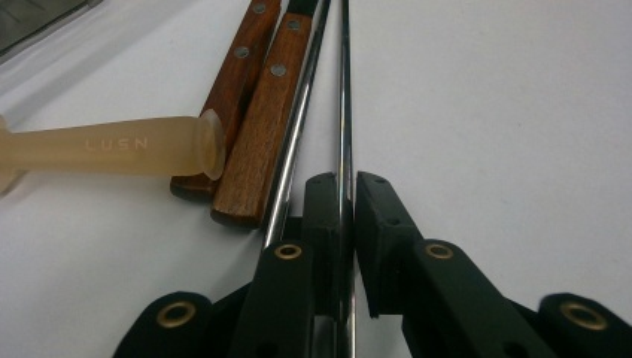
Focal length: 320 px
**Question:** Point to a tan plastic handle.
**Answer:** (112, 146)

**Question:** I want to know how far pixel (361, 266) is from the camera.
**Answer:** Pixel (361, 266) sits about 3.4 inches away.

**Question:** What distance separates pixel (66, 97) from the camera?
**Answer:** Its depth is about 5.0 inches.

